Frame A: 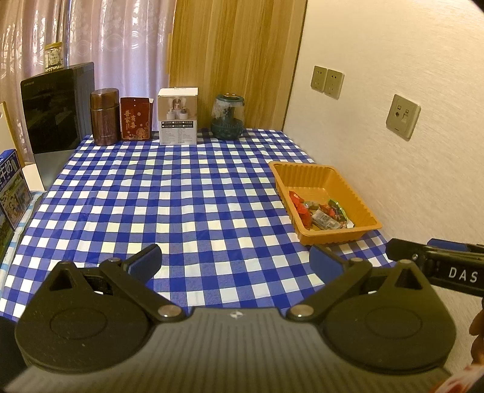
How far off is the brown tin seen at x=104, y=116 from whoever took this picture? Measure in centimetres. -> 64.5 centimeters.
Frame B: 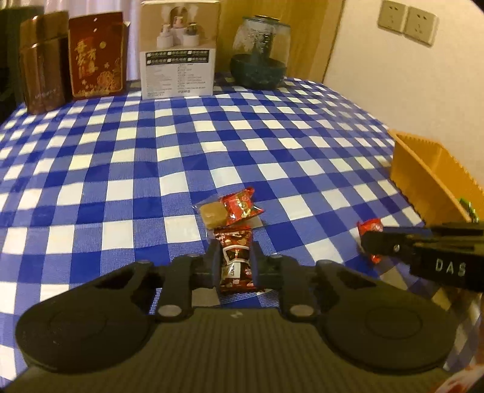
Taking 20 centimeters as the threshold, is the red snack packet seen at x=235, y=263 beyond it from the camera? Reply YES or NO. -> NO.
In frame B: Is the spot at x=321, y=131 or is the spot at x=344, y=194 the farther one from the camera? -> The spot at x=321, y=131.
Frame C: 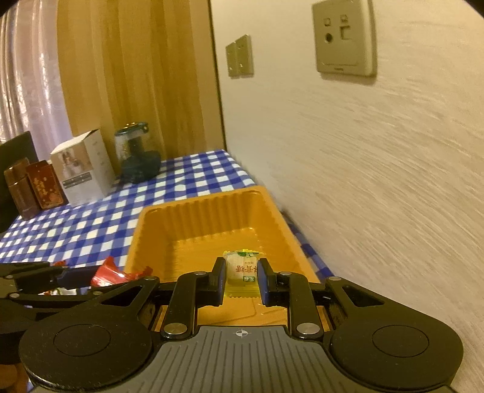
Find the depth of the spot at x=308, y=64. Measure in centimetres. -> 21.8 centimeters.
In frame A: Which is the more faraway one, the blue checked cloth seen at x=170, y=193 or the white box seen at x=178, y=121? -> The white box.
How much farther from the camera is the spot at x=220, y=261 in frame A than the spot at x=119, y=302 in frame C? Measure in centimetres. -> 32.1 centimeters.
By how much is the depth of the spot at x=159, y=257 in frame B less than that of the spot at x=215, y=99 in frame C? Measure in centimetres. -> 50.4 centimeters.
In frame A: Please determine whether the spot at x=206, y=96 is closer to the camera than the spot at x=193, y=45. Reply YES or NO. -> NO.
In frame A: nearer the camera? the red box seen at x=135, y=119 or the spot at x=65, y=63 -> The red box seen at x=135, y=119.
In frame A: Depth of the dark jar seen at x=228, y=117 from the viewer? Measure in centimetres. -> 77.7 centimeters.
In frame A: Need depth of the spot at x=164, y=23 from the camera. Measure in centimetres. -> 116.8 centimeters.
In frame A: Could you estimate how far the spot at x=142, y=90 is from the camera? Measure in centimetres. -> 143.0 centimeters.
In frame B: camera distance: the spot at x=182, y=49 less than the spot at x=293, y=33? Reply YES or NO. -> YES.
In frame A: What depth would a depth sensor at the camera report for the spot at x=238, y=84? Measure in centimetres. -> 81.6 centimeters.
